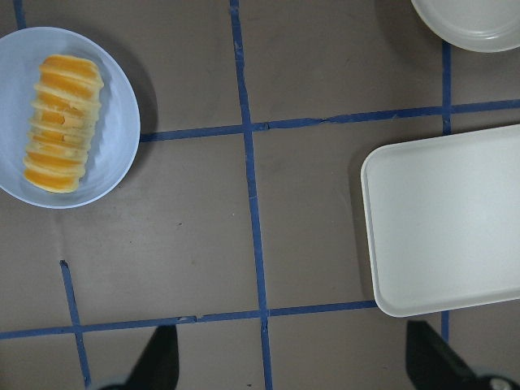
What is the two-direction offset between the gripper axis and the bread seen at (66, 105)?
Left 219 mm / up 128 mm
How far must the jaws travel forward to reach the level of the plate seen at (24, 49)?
Approx. 276 mm
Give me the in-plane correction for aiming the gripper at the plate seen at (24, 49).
Left 278 mm / up 194 mm
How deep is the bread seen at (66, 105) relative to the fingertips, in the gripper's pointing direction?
Approx. 247 mm
